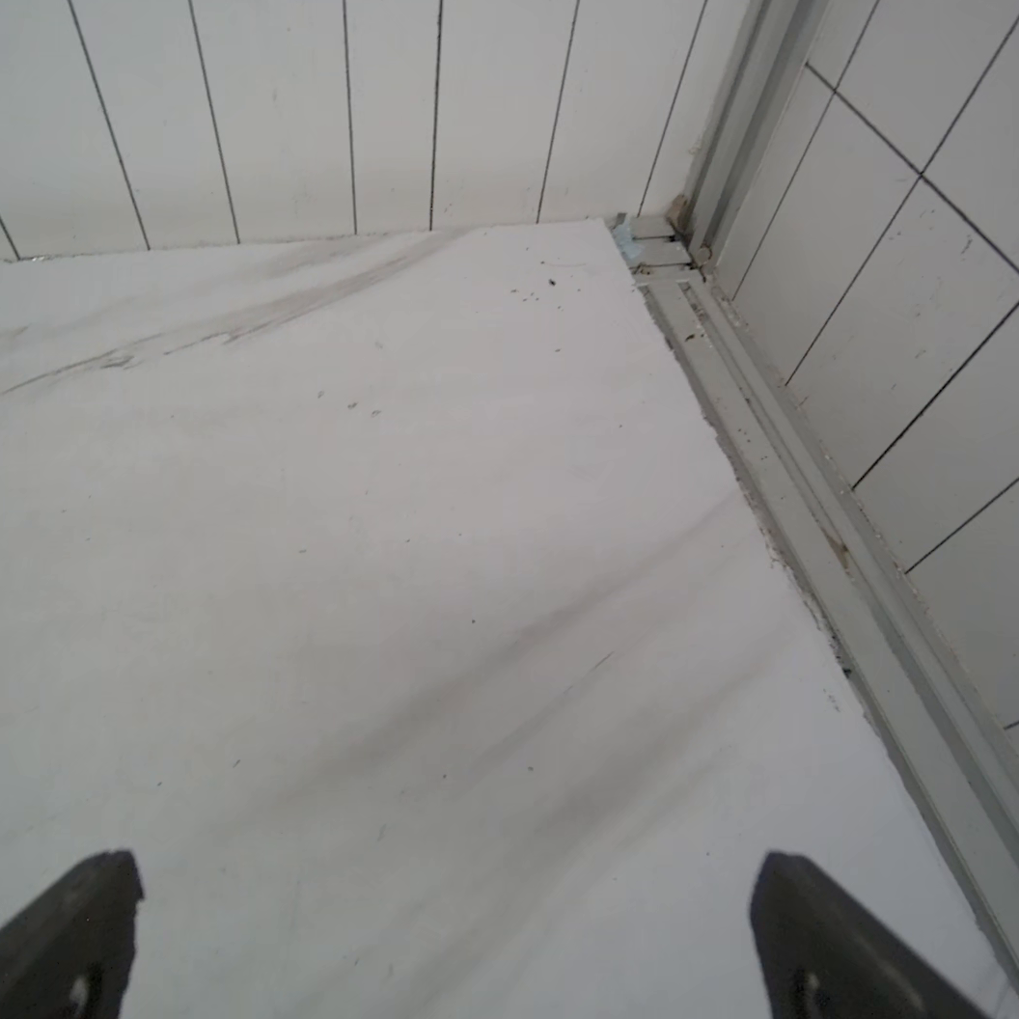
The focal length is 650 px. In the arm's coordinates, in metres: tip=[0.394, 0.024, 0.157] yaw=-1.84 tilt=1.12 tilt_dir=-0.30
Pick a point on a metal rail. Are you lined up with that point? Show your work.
Metal rail: at (848, 563)
Where the gripper would land, going straight down: (422, 981)
Offset right in the picture ~ 0.199 m
Offset up in the picture ~ 0.159 m
Picture right, in the arm's axes = (cos(yaw), sin(yaw)) = (cos(-1.84), sin(-1.84)) = (-0.266, -0.964)
Picture up, in the arm's axes = (-sin(yaw), cos(yaw)) = (0.964, -0.266)
Move = offset right * picture right + offset up * picture up = 0.199 * (-0.266, -0.964) + 0.159 * (0.964, -0.266) = (0.100, -0.234) m
New position = tip + move = (0.394, 0.024) + (0.100, -0.234) = (0.494, -0.210) m
Length of the move = sqrt(0.100**2 + (-0.234)**2) = 0.254 m
Lined up (within 0.02 m)? 0.254 >= 0.02, so no
